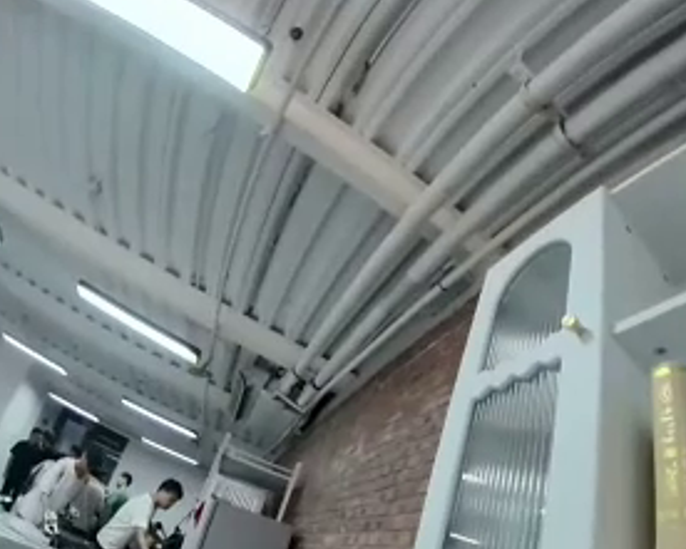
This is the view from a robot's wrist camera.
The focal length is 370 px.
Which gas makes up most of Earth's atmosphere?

Nitrogen

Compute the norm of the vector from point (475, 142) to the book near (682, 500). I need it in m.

about 1.36 m

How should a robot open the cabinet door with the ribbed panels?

Grip the knob and pull gently.

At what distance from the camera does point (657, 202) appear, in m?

about 0.52 m

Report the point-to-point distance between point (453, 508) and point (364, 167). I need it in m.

about 1.67 m

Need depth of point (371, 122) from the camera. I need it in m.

about 1.96 m

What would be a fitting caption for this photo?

A tilted view of a busy workspace beneath a ceiling lined with pipes.

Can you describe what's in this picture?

A tilted indoor view shows a pale cabinet with ribbed panels beside a brick wall, with pipes and lights overhead and several people in the background.

